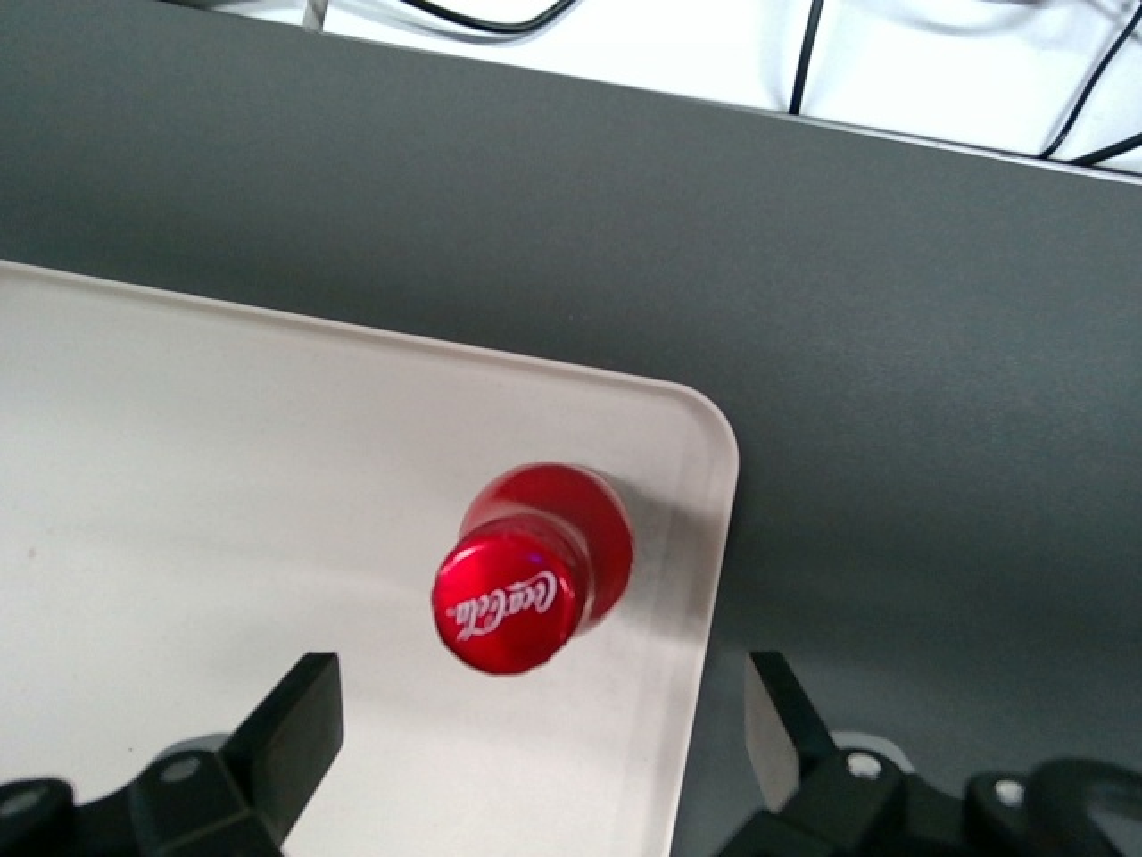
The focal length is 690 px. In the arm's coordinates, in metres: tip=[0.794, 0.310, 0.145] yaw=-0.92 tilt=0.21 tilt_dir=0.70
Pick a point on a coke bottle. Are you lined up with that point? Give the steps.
Coke bottle: pixel (529, 572)
Where the gripper would land: (564, 576)
Error right in the picture ≈ 0.002 m
Error up in the picture ≈ 0.025 m
Picture right, in the arm's axes = (cos(yaw), sin(yaw)) = (cos(-0.92), sin(-0.92)) = (0.606, -0.796)
Picture up, in the arm's axes = (-sin(yaw), cos(yaw)) = (0.796, 0.606)
Move = error right * picture right + error up * picture up = 0.002 * (0.606, -0.796) + 0.025 * (0.796, 0.606) = (0.021, 0.014) m
Target = tip + move = (0.794, 0.310) + (0.021, 0.014) = (0.815, 0.324) m
Length of the move = sqrt(0.021^2 + 0.014^2) = 0.025 m
Lined up (within 0.02 m)? 0.025 >= 0.02, so no
